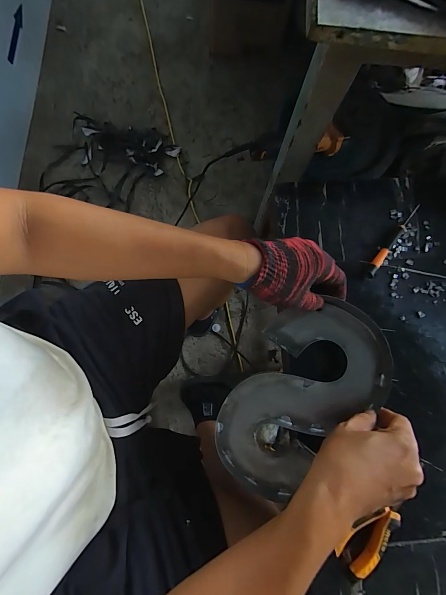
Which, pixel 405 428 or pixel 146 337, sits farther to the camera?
pixel 146 337

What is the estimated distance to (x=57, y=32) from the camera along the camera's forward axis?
112.8 centimetres

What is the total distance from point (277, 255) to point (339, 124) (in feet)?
1.737

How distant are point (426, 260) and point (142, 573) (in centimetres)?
57.9

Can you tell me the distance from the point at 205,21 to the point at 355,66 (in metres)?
1.168

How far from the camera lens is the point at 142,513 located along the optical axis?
0.418m

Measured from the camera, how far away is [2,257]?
0.275m

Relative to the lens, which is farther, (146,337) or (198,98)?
(198,98)

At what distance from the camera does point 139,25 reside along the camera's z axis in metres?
1.176

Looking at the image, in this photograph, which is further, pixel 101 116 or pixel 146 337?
pixel 101 116

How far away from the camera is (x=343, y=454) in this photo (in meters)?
0.288

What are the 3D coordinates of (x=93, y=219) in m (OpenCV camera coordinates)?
(-0.132, -0.079, 0.309)

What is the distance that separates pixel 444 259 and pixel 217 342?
0.672 meters

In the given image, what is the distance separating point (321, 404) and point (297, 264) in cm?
19.6

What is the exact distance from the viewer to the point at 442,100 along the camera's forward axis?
3.098 feet

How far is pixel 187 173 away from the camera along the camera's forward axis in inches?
43.04

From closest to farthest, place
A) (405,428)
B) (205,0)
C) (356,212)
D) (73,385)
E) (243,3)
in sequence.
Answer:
(405,428), (73,385), (356,212), (243,3), (205,0)

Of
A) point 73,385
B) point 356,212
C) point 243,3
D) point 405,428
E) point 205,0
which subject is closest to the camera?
point 405,428

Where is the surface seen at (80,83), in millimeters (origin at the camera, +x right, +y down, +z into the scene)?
(-523, -786, 1116)

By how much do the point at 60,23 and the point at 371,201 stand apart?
137.8 centimetres

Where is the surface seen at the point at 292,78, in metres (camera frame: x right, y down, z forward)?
(0.231, -0.735, 1.017)

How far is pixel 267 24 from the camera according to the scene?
1.004m

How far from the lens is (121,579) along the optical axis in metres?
0.393
